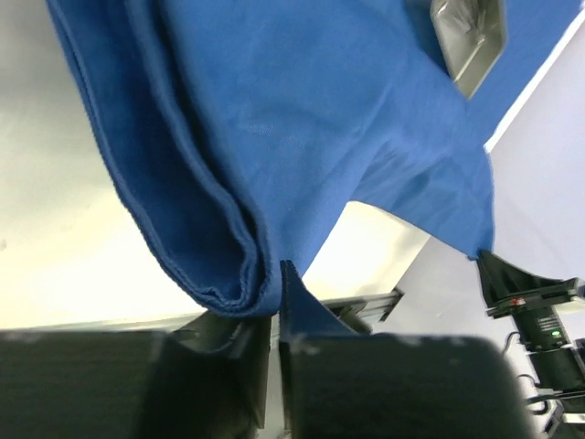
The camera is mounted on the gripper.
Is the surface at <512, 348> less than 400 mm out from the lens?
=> no
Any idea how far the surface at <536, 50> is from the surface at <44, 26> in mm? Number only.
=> 699
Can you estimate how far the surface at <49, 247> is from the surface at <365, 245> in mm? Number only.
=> 436
